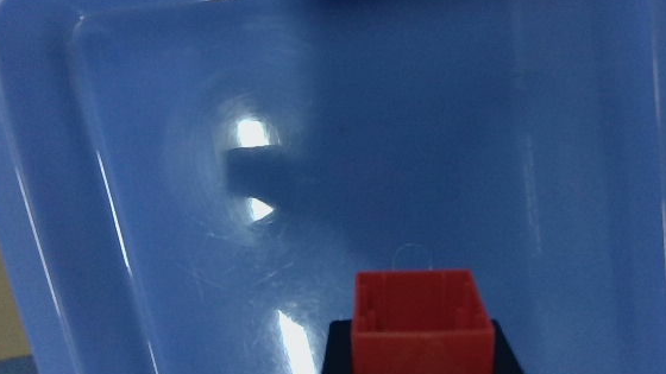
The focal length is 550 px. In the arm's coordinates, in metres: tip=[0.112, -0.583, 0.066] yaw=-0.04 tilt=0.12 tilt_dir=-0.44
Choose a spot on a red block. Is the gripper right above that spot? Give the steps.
Red block: at (423, 350)
Where the gripper would land: (382, 268)
Gap right in the image ≈ -0.004 m
Gap up in the image ≈ 0.019 m (measured in the arm's xy plane; from this camera angle, the point appears below the landing spot)
Image right, in the arm's axes = (cos(yaw), sin(yaw)) = (cos(-0.04), sin(-0.04)) = (0.999, -0.040)
Image up, in the arm's axes = (-sin(yaw), cos(yaw)) = (0.040, 0.999)
Move = gap right × image right + gap up × image up = -0.004 × (0.999, -0.040) + 0.019 × (0.040, 0.999) = (-0.003, 0.019) m
New position = tip + move = (0.112, -0.583) + (-0.003, 0.019) = (0.109, -0.564) m
Distance to move = √((-0.003)² + 0.019²) = 0.019 m
Lined up (within 0.02 m)? 0.019 < 0.02, so yes
